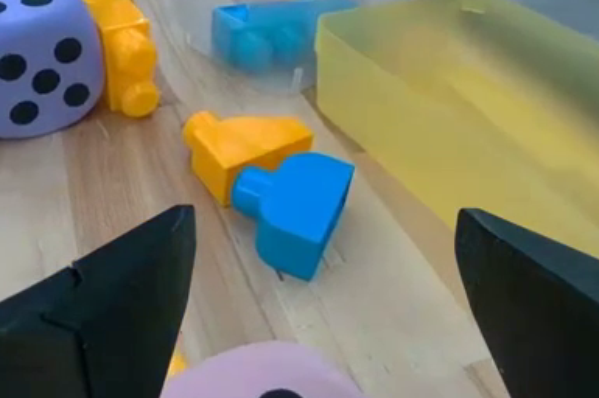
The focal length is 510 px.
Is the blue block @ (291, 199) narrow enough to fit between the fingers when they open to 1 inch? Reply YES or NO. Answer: NO.
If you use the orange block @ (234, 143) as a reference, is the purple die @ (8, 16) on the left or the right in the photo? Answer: left
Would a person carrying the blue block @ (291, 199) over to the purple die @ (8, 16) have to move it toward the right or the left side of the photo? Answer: left
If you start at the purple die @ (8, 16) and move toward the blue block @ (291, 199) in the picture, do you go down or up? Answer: down
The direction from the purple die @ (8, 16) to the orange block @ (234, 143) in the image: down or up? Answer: down
